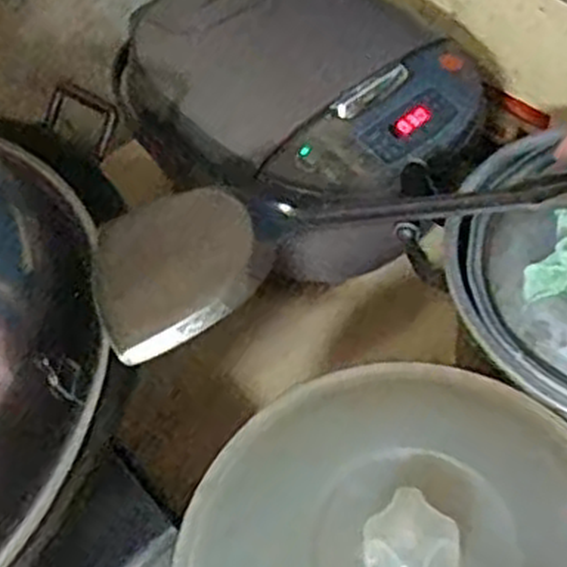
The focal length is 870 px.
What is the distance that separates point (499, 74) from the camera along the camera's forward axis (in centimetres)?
81.6

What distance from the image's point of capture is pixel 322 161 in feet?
2.094

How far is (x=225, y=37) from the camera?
69.8 centimetres

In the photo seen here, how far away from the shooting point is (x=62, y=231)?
1.838ft

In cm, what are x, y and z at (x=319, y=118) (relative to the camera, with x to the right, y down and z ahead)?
(2.8, -12.6, 65.1)

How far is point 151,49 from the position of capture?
2.360ft

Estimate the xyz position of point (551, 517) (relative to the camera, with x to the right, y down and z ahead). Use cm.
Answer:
(14.2, 12.1, 47.9)

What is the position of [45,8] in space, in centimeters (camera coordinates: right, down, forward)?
(-22.6, -26.0, 79.9)

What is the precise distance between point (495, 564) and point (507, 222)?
0.231 m

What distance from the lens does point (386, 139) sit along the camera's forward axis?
0.647m

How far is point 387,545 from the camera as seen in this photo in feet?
1.446

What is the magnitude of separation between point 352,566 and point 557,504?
11.7 centimetres

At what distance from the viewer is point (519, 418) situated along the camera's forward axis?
0.522 m

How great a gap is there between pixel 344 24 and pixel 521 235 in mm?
267

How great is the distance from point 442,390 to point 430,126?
22.4 cm

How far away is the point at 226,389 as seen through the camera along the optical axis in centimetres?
73.8
